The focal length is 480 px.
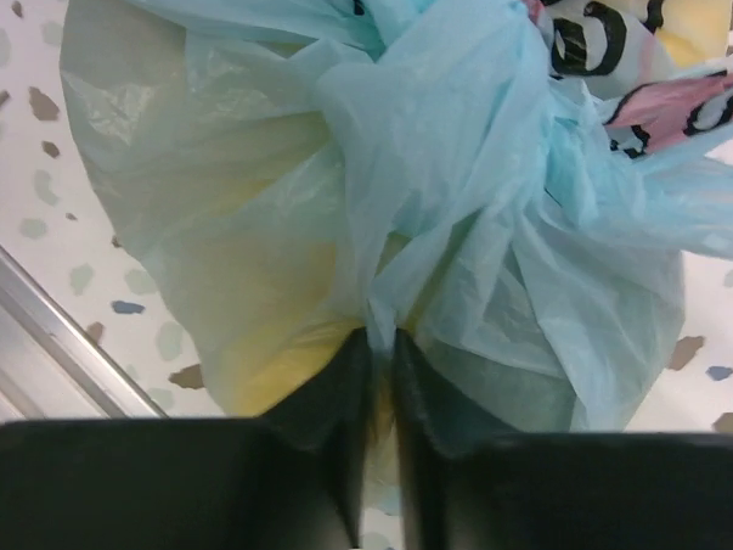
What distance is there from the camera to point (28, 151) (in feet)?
0.793

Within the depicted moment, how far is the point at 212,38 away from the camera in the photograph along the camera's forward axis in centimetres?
15.1

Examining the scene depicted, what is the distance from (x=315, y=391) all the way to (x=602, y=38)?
11.7cm

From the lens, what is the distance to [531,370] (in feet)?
0.442

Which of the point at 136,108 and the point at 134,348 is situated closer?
the point at 136,108

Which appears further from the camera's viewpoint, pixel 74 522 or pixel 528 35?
pixel 528 35

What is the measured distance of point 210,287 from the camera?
0.520 ft

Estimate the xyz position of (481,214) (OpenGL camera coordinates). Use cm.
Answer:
(3.1, 1.6, -12.9)

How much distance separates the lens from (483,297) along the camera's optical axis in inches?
5.13

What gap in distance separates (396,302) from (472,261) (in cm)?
2.3

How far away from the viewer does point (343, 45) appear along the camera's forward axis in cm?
14.1

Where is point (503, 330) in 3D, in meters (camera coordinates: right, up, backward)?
(0.039, -0.016, -0.135)

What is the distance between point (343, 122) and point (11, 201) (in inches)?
7.97

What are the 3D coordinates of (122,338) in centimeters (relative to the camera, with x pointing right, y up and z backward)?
(-11.8, -3.1, -23.2)

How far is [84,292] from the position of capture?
23.5cm

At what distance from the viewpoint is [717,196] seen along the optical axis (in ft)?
0.389

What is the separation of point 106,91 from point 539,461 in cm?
17.3

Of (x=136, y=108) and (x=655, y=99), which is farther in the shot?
(x=136, y=108)

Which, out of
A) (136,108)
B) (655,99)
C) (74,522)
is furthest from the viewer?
(136,108)

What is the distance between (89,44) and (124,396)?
15.3 centimetres

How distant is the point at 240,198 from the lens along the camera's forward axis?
15.2 centimetres

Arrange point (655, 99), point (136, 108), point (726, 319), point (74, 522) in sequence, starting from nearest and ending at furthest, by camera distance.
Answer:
point (74, 522), point (655, 99), point (136, 108), point (726, 319)

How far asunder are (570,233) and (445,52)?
5.8 centimetres
